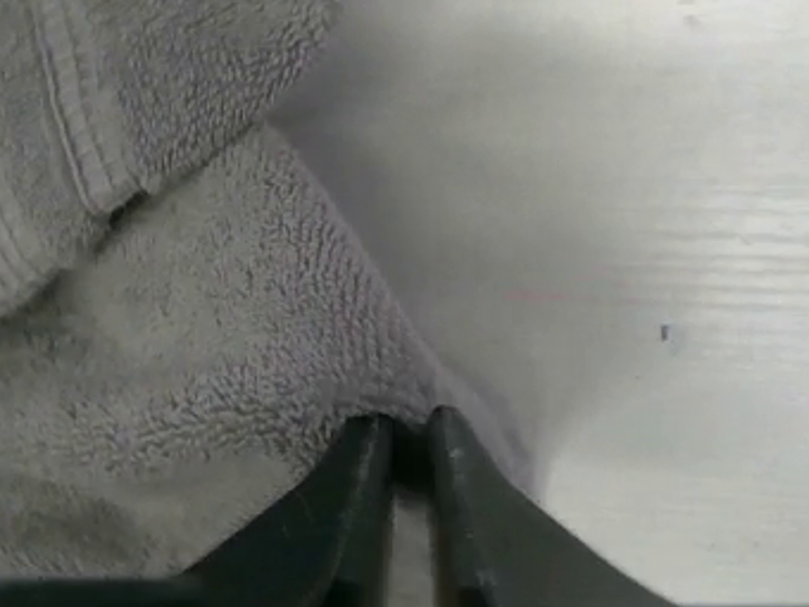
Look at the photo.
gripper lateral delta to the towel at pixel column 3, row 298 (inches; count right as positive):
-3
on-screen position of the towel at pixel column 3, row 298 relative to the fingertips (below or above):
above
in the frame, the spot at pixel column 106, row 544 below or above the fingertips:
below
